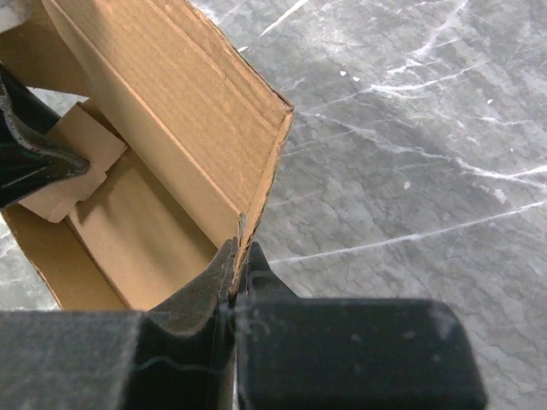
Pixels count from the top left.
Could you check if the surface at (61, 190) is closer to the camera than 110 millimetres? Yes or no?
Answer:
no
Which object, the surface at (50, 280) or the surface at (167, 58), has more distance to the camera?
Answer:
the surface at (50, 280)
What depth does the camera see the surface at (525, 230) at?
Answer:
229 millimetres
